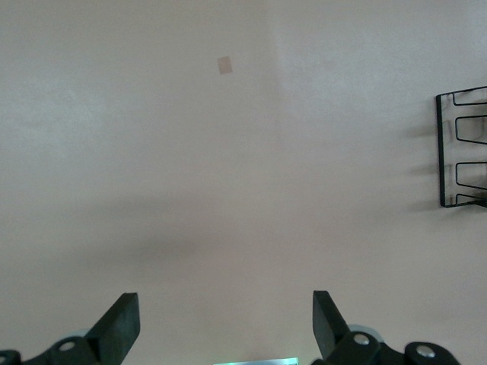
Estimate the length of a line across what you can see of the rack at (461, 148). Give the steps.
True size ≈ 22.9 cm
Edges: (461, 90), (461, 205)
Size in the image = 205 − 90 = 115 px
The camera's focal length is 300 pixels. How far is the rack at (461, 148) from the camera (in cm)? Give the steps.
Depth = focal length × true size ÷ size in the image = 300 × 22.9 ÷ 115 = 59.7 cm
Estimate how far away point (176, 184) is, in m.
0.593
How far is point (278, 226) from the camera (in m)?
0.609
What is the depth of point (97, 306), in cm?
63.9
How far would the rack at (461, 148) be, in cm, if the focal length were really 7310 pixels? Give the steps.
Depth = focal length × true size ÷ size in the image = 7310 × 22.9 ÷ 115 = 1455.6 cm
